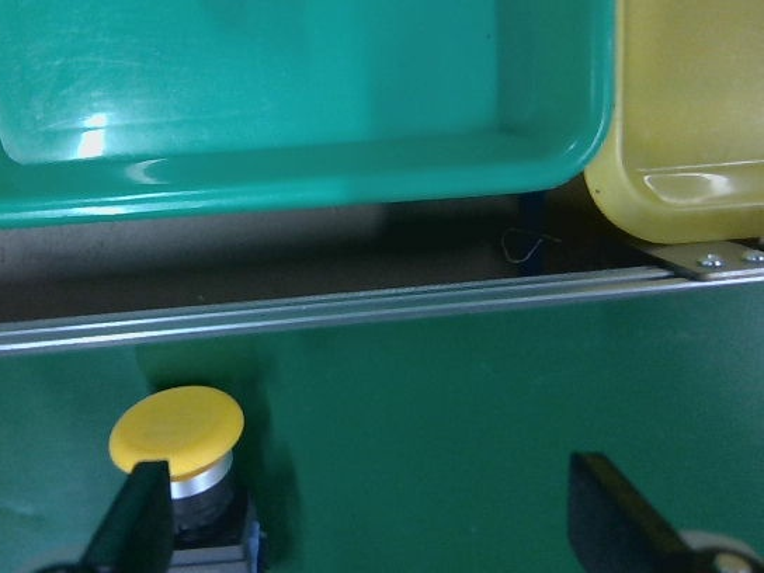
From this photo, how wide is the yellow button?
3.8 centimeters

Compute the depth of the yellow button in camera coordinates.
19.2 centimeters

